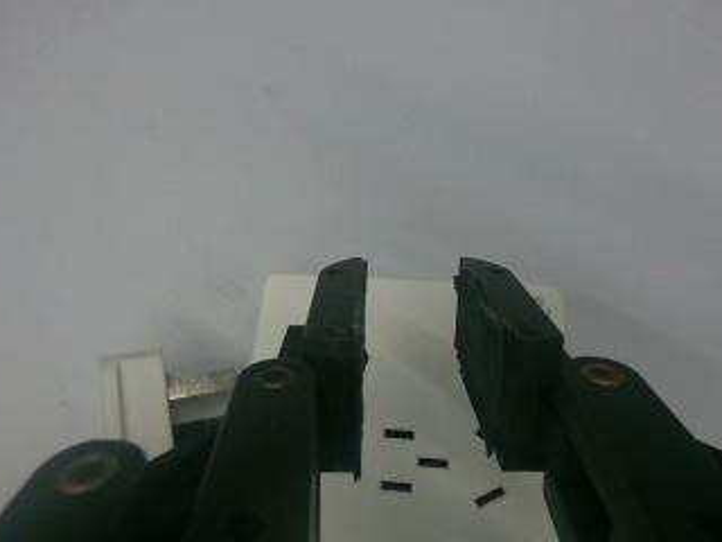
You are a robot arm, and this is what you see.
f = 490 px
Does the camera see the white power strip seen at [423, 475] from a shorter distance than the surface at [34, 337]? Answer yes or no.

yes

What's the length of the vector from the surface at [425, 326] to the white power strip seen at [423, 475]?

37 mm

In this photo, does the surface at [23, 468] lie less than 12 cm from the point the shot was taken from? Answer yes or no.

no

